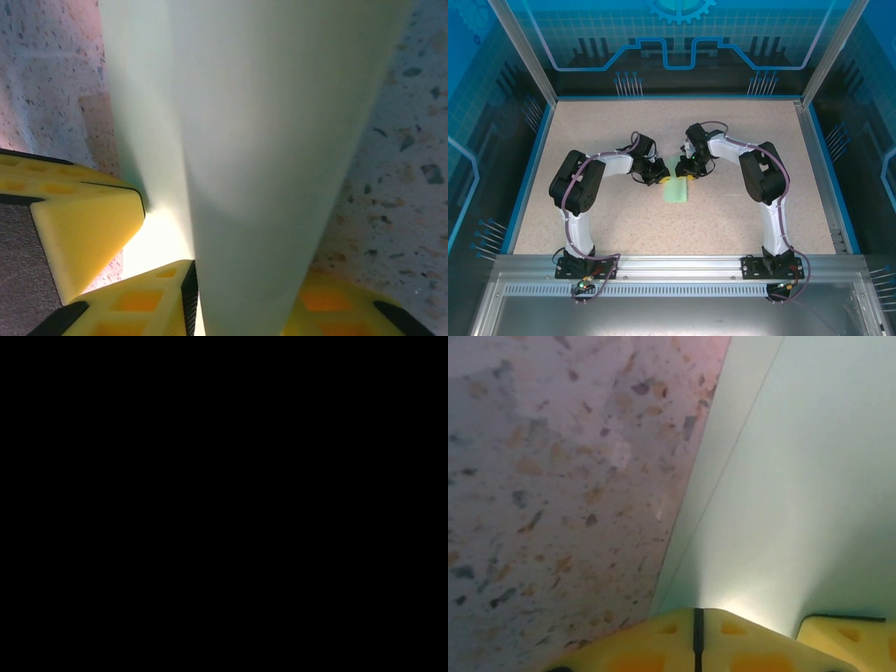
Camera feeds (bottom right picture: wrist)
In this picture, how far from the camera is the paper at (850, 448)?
8.1 cm.
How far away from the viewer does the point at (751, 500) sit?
8.1 cm.
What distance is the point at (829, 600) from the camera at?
10.7 cm.
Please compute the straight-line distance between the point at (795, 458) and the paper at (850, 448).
1.3 cm.
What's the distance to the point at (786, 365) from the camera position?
6.8 cm.
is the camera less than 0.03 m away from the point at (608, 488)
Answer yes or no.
No.
